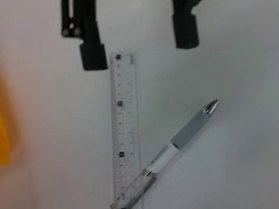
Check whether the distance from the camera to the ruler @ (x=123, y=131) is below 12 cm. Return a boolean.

False

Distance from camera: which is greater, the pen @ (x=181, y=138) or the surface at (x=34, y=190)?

The surface at (x=34, y=190) is the more distant one.

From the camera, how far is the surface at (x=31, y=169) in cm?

31.6 cm from the camera.

